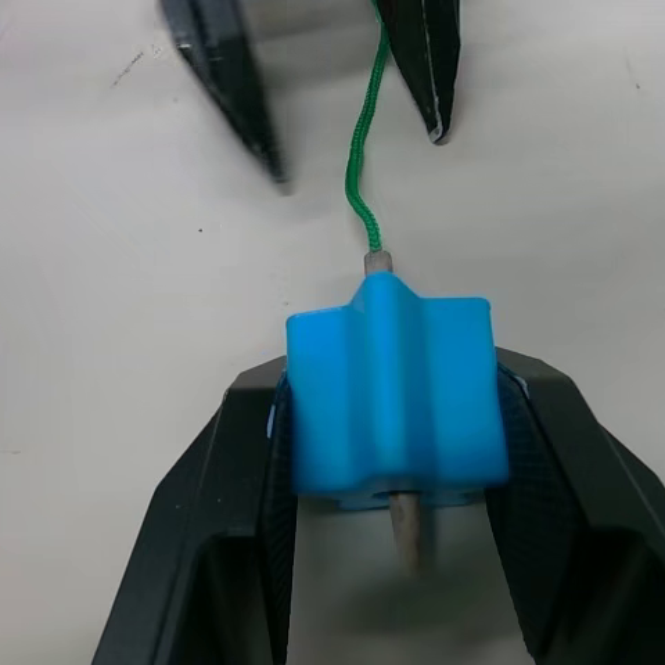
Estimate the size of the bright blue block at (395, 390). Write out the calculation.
Physical size: about 3.0 cm
Edge pixels: (388, 274), (402, 489)
Size in the image = sqrt((402 - 388)^2 + (489 - 274)^2) = 215 px
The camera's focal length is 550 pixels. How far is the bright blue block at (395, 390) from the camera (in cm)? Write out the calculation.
Distance = focal length * physical size / size in the image = 550 * 3.0 / 215 = 7.7 cm
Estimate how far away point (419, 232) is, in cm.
11.4
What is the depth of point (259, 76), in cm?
11.4
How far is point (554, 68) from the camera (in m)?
0.131
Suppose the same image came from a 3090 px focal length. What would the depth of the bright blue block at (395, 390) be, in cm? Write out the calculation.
Distance = focal length * physical size / size in the image = 3090 * 3.0 / 215 = 43.1 cm
